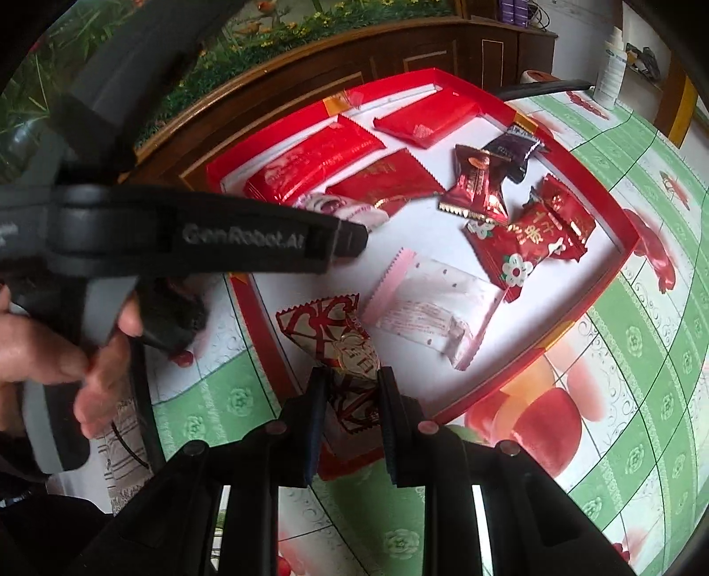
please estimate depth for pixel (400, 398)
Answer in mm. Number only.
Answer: 96
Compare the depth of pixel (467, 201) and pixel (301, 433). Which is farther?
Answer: pixel (467, 201)
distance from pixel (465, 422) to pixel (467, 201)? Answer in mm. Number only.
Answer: 133
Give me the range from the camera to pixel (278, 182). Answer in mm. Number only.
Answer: 185
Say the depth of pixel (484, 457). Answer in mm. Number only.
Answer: 64
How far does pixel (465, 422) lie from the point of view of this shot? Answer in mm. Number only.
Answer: 122
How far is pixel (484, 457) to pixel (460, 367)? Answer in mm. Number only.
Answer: 68
